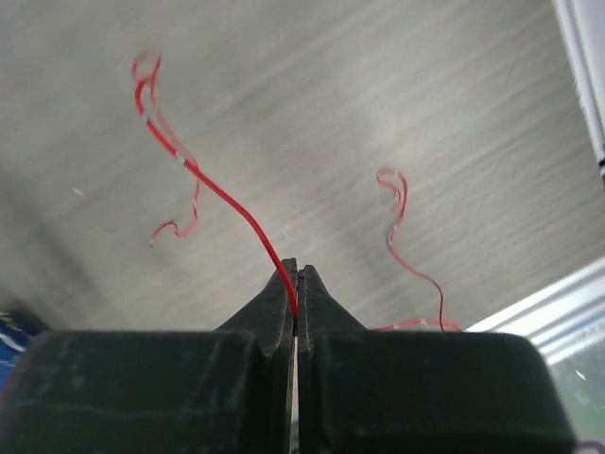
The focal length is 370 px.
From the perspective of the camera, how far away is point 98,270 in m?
0.300

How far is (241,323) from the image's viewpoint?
0.086 m

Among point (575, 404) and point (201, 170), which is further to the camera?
point (575, 404)

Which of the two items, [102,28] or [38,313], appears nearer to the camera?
[102,28]

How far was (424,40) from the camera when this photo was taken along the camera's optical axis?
26.5 cm

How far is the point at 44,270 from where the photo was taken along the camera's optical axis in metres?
0.296

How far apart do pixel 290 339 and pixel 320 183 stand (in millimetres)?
223

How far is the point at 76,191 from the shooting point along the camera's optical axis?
0.911 feet

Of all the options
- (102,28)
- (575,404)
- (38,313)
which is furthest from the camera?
(575,404)

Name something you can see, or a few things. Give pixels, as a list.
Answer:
- thin red cord (218, 194)

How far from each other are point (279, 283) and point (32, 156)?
251mm

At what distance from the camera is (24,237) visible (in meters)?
0.285

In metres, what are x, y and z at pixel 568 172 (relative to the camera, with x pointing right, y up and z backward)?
(0.224, 0.046, -0.310)

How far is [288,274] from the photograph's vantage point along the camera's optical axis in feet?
0.415

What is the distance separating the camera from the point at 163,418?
30mm

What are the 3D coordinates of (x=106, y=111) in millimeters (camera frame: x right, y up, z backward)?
(-141, 82, -261)

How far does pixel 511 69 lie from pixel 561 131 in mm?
69

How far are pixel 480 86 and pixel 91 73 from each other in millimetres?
283
